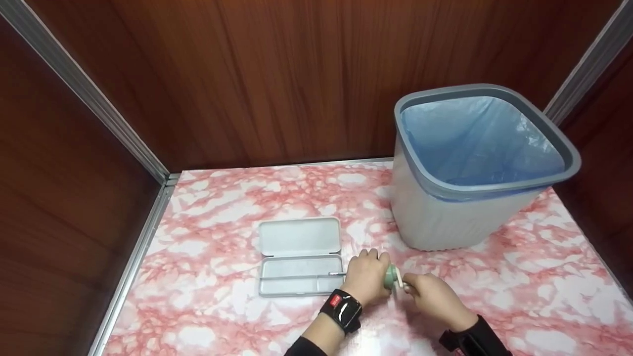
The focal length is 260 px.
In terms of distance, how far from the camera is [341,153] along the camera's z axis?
85.2 centimetres

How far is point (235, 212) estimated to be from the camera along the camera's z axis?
0.760 meters

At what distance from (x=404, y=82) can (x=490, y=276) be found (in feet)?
1.623

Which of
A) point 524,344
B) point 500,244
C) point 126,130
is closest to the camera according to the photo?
point 524,344

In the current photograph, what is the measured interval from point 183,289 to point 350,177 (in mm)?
534

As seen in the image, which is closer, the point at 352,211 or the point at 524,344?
the point at 524,344

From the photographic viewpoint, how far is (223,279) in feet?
2.111

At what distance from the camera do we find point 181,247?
2.326 feet

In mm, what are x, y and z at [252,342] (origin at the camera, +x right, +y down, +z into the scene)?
(-124, 345, 552)

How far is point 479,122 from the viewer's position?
22.00 inches

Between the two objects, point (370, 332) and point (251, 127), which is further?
point (251, 127)

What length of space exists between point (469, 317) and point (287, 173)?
1.900 feet

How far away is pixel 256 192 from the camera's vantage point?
0.798m

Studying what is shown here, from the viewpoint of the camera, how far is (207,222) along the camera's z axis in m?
0.751

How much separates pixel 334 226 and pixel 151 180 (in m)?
0.662

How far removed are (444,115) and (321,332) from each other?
0.478m

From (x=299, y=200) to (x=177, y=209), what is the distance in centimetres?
37.4

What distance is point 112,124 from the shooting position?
2.336 ft

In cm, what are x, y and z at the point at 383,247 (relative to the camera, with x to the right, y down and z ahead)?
(17.8, 16.7, 64.7)

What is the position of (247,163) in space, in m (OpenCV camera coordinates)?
(-0.217, -0.058, 0.883)

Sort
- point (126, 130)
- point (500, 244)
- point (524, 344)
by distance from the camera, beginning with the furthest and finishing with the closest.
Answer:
point (126, 130) > point (500, 244) > point (524, 344)

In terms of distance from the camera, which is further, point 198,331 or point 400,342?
point 198,331

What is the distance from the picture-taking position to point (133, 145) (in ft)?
2.547
